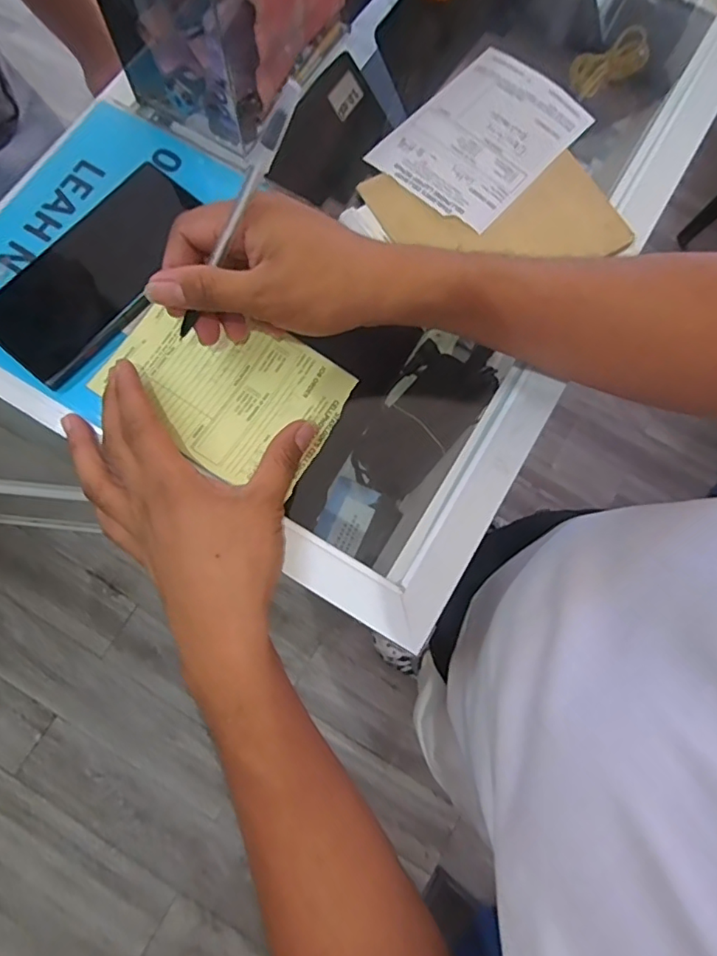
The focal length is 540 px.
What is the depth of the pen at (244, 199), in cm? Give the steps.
Edge pixels: (296, 81), (184, 337)
True size across the line of sight ≈ 14.9 cm
Size in the image = √((296 − 184)² + (337 − 81)²) = 279 px
Depth = focal length × true size / size in the image = 540 × 14.9 / 279 = 28.8 cm
